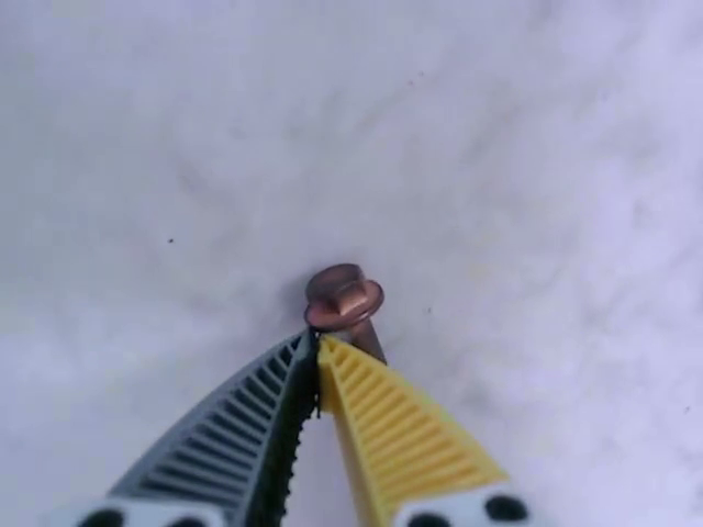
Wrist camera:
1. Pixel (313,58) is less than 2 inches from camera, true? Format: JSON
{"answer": false}
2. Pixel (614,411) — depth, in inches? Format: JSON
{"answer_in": 6.0}
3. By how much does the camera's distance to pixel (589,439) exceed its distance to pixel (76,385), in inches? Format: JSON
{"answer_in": 0.8}
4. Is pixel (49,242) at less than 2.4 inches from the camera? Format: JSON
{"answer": false}
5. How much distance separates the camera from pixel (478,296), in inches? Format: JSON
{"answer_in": 5.4}
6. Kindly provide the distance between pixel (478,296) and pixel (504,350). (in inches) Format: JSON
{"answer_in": 0.8}
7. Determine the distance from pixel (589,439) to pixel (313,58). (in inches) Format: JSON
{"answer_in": 5.4}
